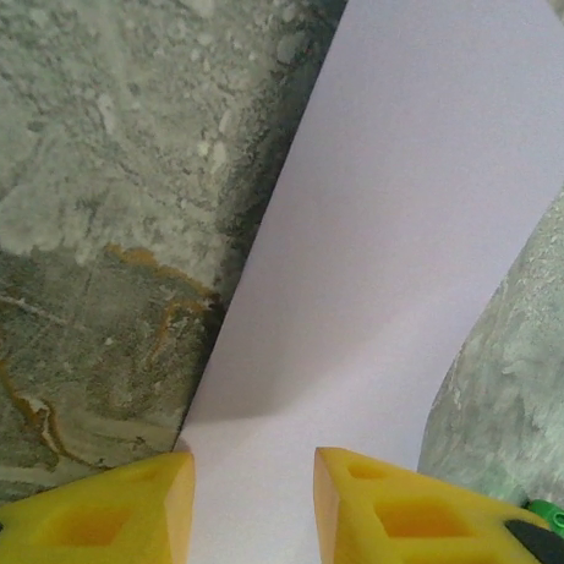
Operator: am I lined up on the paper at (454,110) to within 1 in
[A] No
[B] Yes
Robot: A
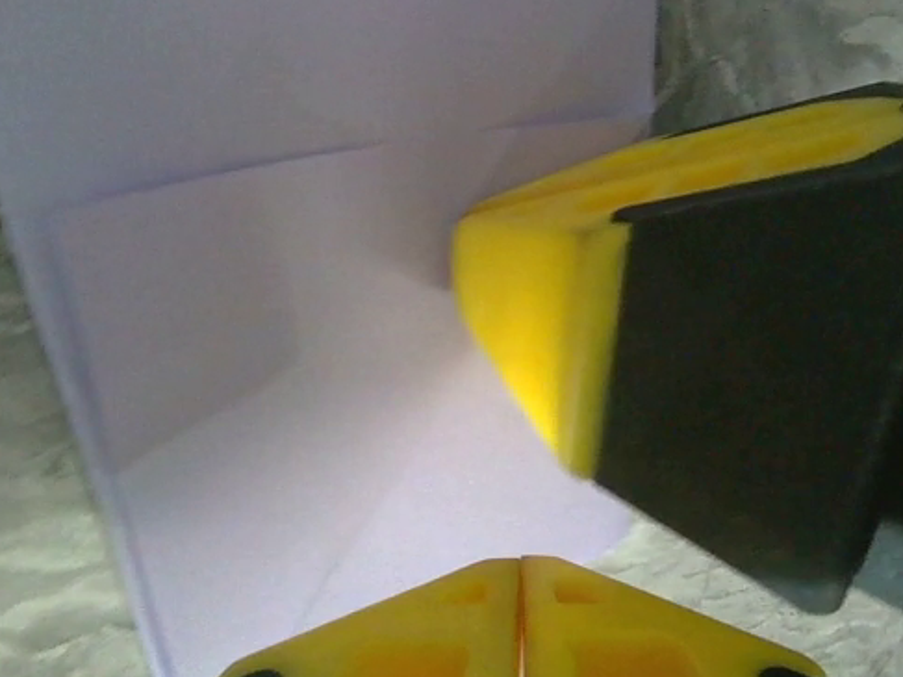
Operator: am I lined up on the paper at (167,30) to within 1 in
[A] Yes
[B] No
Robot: B
